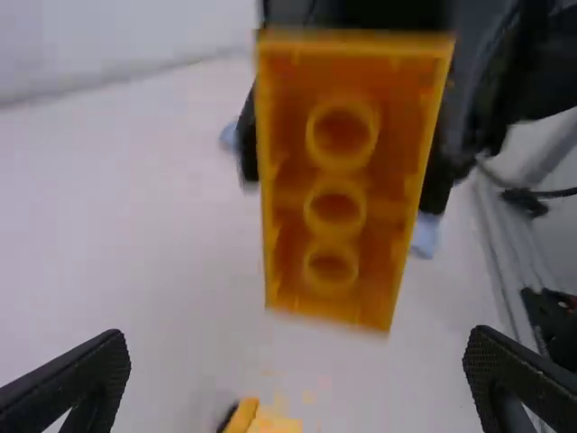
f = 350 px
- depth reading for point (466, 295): 50.7 cm
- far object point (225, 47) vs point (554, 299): Point (225, 47)
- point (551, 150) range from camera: 77.3 cm
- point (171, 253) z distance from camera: 34.7 cm
